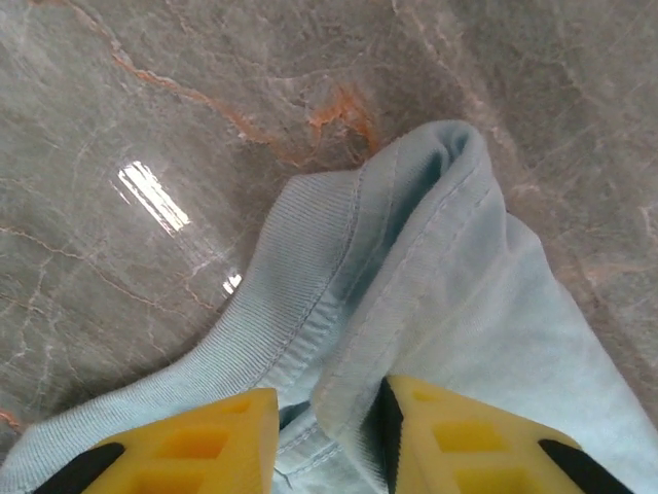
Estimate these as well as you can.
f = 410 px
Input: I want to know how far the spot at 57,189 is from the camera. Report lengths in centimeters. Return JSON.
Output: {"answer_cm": 10.2}
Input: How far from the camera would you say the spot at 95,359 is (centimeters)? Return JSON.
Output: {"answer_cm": 12.4}
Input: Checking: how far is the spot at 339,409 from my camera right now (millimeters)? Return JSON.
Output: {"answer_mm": 83}
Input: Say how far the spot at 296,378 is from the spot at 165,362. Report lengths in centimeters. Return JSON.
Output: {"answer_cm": 4.5}
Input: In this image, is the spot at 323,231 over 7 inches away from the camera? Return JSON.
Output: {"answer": false}
